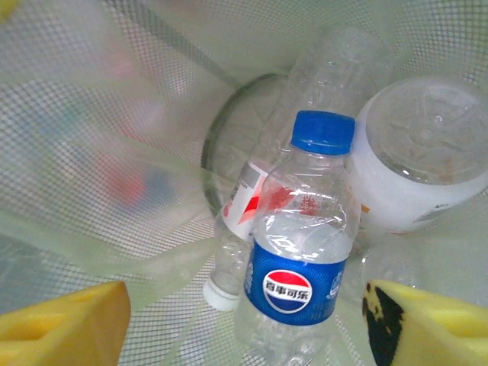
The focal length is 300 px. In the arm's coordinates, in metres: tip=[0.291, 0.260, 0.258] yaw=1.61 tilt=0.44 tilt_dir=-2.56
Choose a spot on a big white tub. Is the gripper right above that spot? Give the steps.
Big white tub: at (423, 175)
Spot straight below the gripper: (274, 241)
Offset right in the image ≈ 0.070 m
Offset up in the image ≈ 0.033 m
Image right, in the arm's axes = (cos(yaw), sin(yaw)) = (cos(1.61), sin(1.61)) = (-0.039, 0.999)
Image up, in the arm's axes = (-sin(yaw), cos(yaw)) = (-0.999, -0.039)
Move = offset right * image right + offset up * image up = 0.070 * (-0.039, 0.999) + 0.033 * (-0.999, -0.039) = (-0.036, 0.069) m
Goal = tip + move = (0.291, 0.260) + (-0.036, 0.069) = (0.255, 0.329) m
Length of the move = sqrt((-0.036)^2 + 0.069^2) = 0.078 m
Lined up (within 0.02 m)? 0.078 >= 0.02, so no
